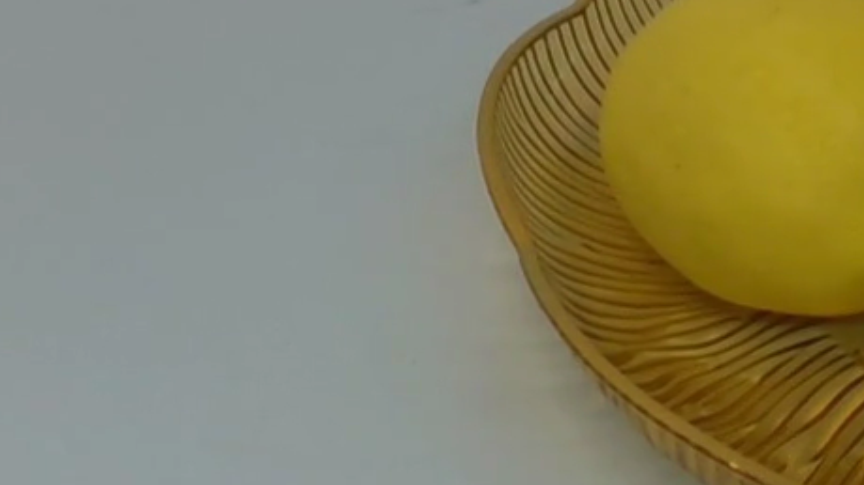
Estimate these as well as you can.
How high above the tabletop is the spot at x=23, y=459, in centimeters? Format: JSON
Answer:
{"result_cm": 0.0}
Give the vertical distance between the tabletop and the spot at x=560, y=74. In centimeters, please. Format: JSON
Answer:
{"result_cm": 2.6}
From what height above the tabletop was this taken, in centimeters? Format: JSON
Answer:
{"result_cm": 23.7}
